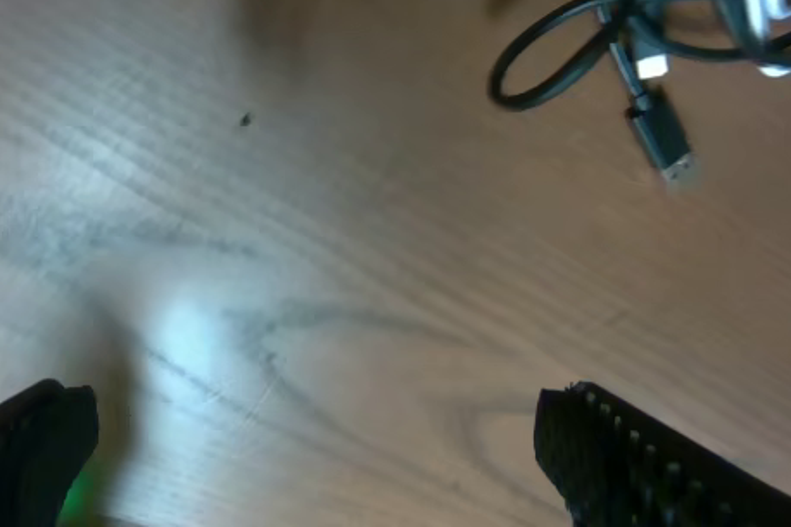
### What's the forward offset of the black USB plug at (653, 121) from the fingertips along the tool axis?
13.2cm

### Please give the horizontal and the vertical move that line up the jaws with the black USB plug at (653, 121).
12.6cm right, 1.3cm up

